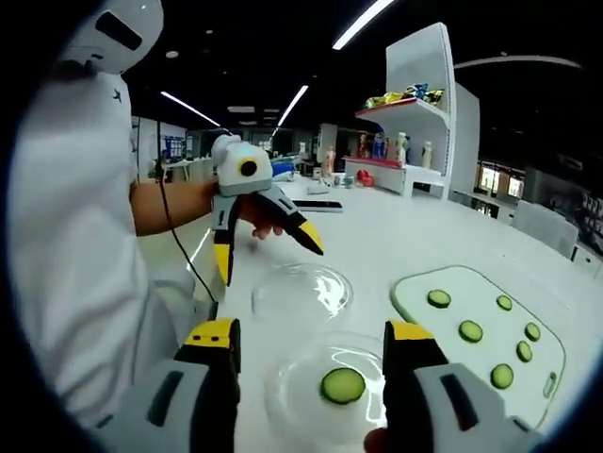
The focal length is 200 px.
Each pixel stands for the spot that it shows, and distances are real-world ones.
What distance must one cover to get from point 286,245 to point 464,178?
3.189 m

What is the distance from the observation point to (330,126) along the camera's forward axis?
585.1cm

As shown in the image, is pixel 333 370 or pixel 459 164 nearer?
pixel 333 370

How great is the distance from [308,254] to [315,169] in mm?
987

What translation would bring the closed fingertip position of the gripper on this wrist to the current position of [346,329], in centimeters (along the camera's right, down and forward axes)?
(2.2, 4.3, 4.7)

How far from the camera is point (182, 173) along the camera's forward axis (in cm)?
468.7

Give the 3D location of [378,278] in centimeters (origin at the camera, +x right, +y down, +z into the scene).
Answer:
(9.2, 6.9, 25.8)

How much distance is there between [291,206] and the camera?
28.1cm

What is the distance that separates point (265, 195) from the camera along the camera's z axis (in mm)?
278

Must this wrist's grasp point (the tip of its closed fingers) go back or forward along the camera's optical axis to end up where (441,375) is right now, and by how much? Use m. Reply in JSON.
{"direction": "back", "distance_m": 0.083}

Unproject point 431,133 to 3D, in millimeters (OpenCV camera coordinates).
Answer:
(728, -576, 962)

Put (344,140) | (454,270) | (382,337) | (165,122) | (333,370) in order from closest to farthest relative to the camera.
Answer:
(333,370)
(382,337)
(454,270)
(165,122)
(344,140)

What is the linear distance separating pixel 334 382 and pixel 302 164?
54.80 inches

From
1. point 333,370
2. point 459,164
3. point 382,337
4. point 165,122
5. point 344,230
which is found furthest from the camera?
point 165,122

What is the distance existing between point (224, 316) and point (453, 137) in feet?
4.276

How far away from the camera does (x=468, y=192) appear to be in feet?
7.958

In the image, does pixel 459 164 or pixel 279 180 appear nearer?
pixel 279 180

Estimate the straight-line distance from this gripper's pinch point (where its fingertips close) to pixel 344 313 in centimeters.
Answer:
8.0

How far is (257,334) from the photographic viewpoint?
0.162 m

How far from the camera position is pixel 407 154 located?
1157 mm

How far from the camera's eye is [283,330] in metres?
0.170

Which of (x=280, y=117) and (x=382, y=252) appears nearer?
(x=382, y=252)

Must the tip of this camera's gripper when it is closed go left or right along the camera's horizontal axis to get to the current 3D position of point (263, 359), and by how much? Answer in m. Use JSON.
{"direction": "left", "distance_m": 0.051}

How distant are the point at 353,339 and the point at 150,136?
6550 millimetres

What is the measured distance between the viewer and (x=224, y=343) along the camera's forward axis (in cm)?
7.6

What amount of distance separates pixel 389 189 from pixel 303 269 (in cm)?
99.0

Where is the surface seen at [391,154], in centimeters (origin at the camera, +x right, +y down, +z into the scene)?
(52.6, -48.6, 118.2)
